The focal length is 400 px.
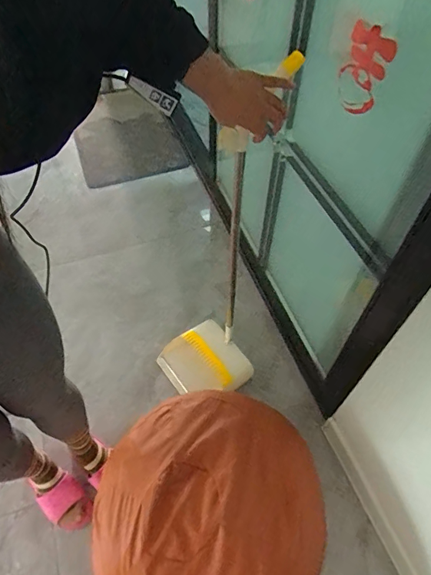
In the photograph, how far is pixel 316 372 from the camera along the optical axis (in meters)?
1.182

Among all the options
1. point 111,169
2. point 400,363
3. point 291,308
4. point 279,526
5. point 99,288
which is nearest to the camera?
point 279,526

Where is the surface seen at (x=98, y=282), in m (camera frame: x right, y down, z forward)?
(-0.436, -0.019, 1.496)

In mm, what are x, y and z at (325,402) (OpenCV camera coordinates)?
(315, 326, 1141)

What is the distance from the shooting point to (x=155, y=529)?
2.465 ft

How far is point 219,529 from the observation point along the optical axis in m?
0.754

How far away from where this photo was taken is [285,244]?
1216 millimetres

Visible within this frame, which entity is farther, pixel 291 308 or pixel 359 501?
pixel 291 308

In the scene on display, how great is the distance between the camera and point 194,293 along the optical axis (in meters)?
1.429

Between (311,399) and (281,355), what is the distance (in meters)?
0.171

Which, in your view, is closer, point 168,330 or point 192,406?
point 192,406

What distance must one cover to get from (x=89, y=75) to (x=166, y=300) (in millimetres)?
1036

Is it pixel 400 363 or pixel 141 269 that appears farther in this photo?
pixel 141 269

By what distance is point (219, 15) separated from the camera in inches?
44.48

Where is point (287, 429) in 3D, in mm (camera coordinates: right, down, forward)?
(164, 322, 910)

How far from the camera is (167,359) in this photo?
4.124 ft

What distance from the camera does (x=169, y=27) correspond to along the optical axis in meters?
0.432

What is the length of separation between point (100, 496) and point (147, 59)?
2.635 feet

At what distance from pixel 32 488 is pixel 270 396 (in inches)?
28.32

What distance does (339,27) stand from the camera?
0.716 metres

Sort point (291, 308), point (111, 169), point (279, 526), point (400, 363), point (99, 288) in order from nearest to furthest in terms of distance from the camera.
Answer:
point (279, 526)
point (400, 363)
point (291, 308)
point (99, 288)
point (111, 169)

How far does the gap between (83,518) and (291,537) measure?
52.6 cm

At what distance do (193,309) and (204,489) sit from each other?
2.241 ft
